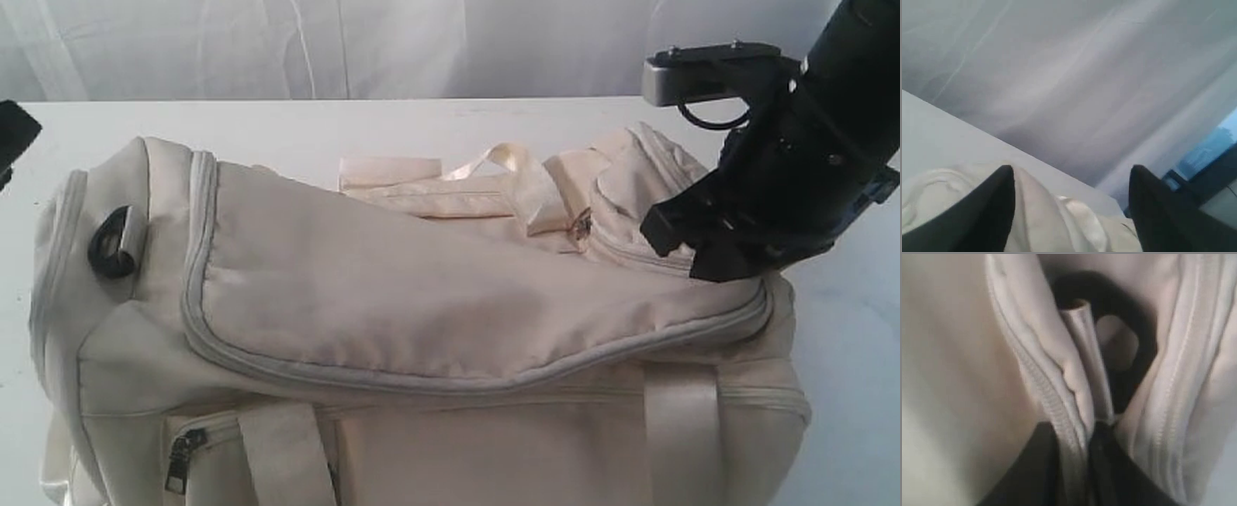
the surface at (1031, 461) distance from viewpoint: 3.7 inches
the surface at (1123, 485) depth value: 3.3 inches
dist the surface at (1054, 462) to the surface at (1096, 441): 0.5 inches
point-to-point distance the surface at (1051, 503)–the surface at (1134, 499): 1.0 inches
real distance the surface at (1031, 461) to the surface at (1123, 485): 1.0 inches
camera depth of the surface at (1096, 441): 4.1 inches
the surface at (1110, 485) distance from viewpoint: 3.3 inches
foreground pick, the surface at (1134, 499) vs the surface at (1054, 462): The surface at (1134, 499)
